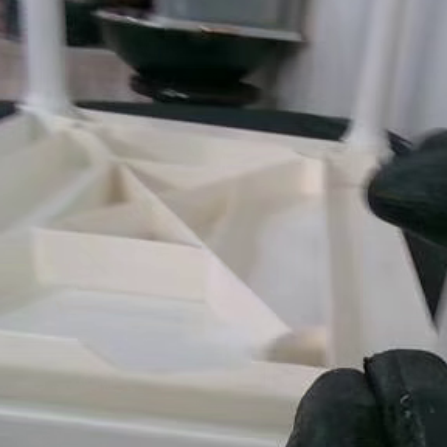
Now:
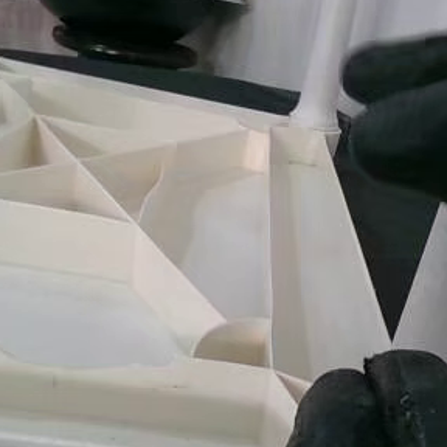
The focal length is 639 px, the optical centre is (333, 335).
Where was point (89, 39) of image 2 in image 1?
[161, 85]
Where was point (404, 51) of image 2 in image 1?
moved
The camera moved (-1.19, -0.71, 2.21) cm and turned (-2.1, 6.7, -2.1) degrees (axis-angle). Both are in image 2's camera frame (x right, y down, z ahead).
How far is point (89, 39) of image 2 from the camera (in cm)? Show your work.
Same point in image 1: (161, 85)
Lens distortion: too large to triangulate
Depth by eye: about 89.4 cm
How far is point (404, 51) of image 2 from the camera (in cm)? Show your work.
Same point in image 1: it moved, so can't triangulate
Depth by eye: about 18.0 cm
